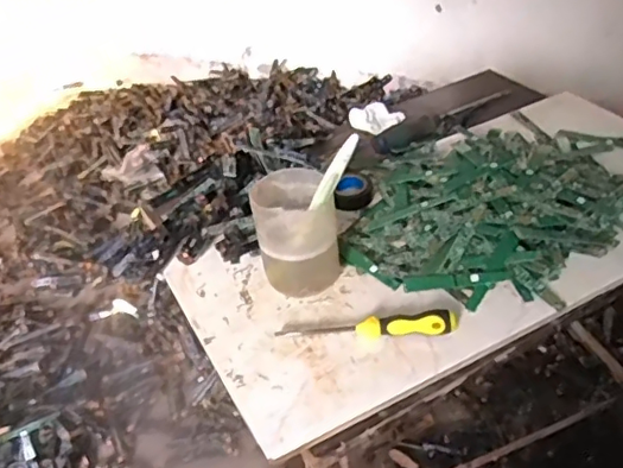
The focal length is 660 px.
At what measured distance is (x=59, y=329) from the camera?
1163 mm

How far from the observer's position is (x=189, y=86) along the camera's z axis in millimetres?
1739

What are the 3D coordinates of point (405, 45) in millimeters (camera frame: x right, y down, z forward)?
(212, -425, 1497)

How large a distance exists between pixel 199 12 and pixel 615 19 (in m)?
0.941

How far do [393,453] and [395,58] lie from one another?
912 mm

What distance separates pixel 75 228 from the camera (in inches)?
54.03

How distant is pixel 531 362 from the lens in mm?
1044

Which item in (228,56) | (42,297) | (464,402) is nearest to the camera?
(464,402)

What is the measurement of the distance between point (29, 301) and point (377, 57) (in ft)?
3.029

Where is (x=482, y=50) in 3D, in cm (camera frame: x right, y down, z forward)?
(36.7, -39.3, 142.6)

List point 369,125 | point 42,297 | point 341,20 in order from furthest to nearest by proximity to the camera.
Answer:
point 341,20 → point 42,297 → point 369,125

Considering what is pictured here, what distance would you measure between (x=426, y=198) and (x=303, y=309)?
0.177 m

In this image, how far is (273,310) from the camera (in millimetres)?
619

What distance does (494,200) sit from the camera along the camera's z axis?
66.2 cm

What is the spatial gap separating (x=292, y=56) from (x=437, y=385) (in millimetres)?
1230

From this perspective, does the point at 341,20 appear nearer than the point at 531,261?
No

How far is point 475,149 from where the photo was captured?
2.422 feet

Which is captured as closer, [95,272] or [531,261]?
[531,261]

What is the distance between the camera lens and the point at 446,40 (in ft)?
4.755

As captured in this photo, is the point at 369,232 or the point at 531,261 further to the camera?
the point at 369,232

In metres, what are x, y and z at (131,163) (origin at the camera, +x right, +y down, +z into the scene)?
(-0.421, -0.165, 1.538)

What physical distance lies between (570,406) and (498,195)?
45.9 cm

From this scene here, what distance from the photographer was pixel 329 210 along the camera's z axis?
22.87 inches
